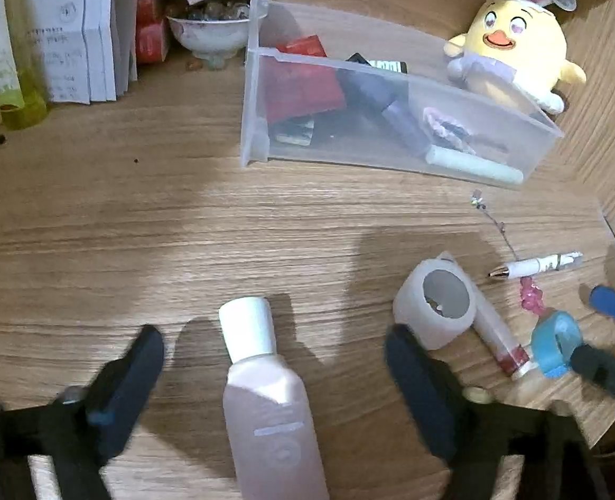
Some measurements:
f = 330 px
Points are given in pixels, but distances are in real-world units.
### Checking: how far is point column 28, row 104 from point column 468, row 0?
I'd say 55.5 centimeters.

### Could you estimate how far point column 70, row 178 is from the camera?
I'd estimate 16.4 centimeters.

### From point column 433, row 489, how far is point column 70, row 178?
Just about 26.4 centimeters.

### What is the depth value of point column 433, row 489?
Looks like 10.6 centimeters.

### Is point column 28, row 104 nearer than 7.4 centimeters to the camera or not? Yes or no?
No

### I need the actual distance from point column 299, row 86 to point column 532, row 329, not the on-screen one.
I get 20.2 centimeters.

